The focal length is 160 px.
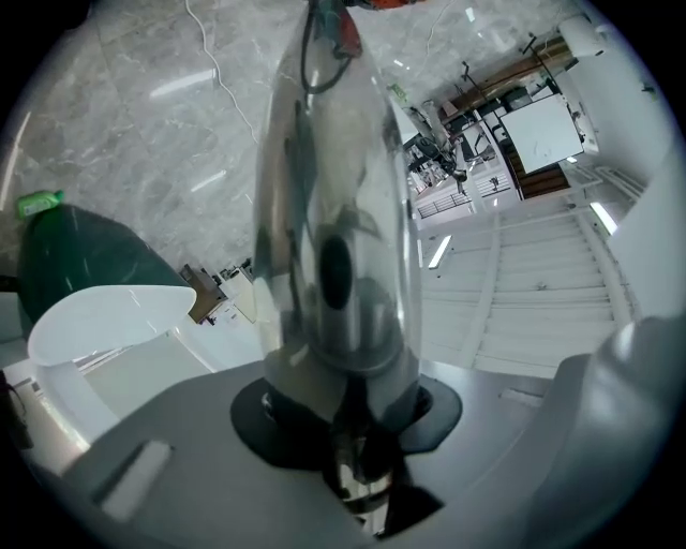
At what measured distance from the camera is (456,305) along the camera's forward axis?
2154mm

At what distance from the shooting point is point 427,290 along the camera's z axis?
2.88m

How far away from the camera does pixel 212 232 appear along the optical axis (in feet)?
5.76

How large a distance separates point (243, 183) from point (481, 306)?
315.7cm

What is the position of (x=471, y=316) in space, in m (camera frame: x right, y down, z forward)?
(1.732, 0.602, 1.823)

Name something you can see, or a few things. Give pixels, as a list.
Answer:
- green container (76, 264)

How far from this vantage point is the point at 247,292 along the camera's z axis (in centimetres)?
467.9

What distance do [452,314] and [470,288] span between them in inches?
22.28

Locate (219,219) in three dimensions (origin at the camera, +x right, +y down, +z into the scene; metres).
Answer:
(-1.504, -0.647, 1.613)

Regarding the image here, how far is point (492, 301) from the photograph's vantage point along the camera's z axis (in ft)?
5.69

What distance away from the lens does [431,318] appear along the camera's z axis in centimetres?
228.1

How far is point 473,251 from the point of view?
2802 millimetres

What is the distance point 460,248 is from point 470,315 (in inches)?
77.35

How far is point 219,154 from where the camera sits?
2.699ft
